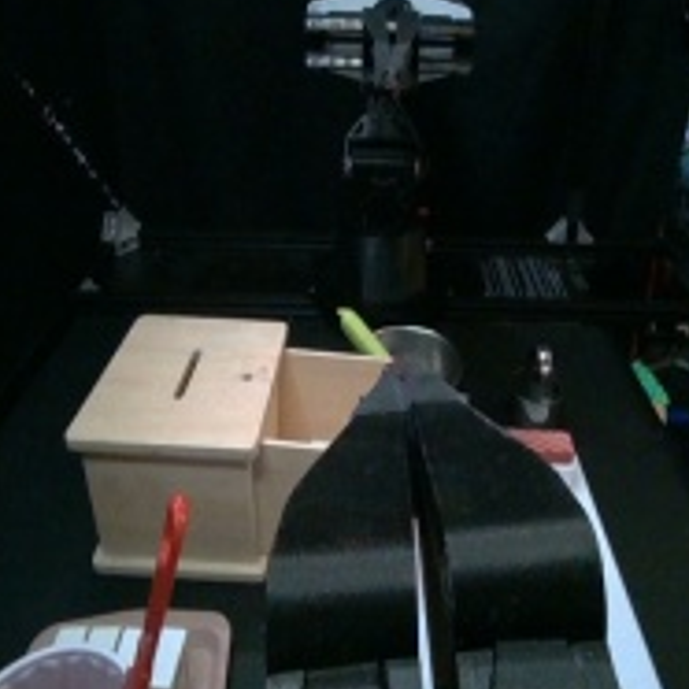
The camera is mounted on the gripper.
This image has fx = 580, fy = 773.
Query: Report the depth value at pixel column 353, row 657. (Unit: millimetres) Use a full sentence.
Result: The distance between the camera and pixel column 353, row 657 comes out to 72 mm.
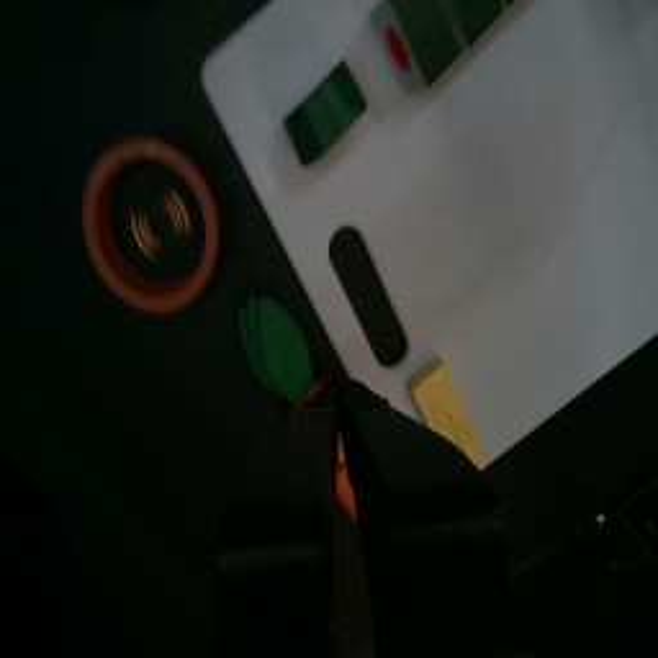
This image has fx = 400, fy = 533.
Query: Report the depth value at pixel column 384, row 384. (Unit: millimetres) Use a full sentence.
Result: The distance between the camera and pixel column 384, row 384 comes out to 270 mm.
